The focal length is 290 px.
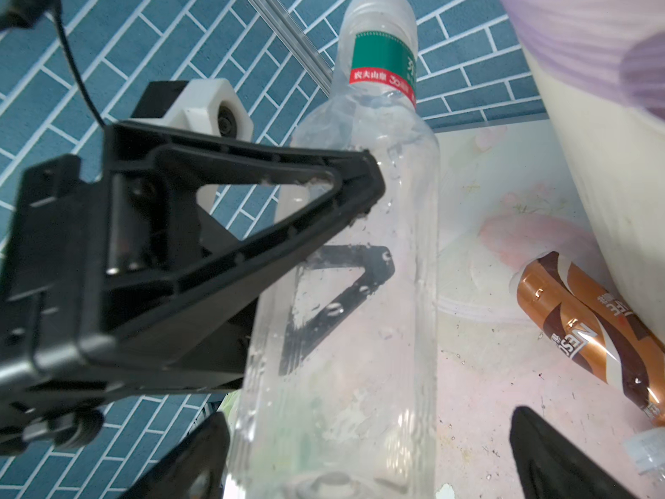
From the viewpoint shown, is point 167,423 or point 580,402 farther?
point 167,423

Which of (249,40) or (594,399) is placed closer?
(594,399)

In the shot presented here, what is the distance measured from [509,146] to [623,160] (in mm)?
385

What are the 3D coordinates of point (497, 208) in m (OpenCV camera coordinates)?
(0.230, -0.053, 0.376)

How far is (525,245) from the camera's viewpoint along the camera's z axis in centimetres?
32.4

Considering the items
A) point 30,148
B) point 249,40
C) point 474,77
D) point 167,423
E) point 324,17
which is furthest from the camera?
point 167,423

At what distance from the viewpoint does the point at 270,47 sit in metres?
0.616

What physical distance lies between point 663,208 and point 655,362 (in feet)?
0.537

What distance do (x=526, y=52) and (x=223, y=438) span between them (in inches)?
6.36

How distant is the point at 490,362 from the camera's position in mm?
290

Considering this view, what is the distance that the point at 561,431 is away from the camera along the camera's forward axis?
8.74 inches

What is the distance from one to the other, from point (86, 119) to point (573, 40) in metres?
0.639

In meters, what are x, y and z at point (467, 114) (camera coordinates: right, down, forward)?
(0.257, -0.236, 0.522)

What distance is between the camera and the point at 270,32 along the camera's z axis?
610 mm

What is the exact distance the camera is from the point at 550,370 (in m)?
0.248

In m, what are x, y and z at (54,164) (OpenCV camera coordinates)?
(-0.072, -0.021, 0.086)

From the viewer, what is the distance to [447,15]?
1.302ft

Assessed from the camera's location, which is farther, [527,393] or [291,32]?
[291,32]

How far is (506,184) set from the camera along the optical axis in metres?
0.384

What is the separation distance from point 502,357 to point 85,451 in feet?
2.498

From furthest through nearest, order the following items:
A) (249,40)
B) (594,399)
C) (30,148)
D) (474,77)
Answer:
(249,40)
(30,148)
(474,77)
(594,399)

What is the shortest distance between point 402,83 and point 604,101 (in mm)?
69

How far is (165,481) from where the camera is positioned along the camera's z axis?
0.243ft
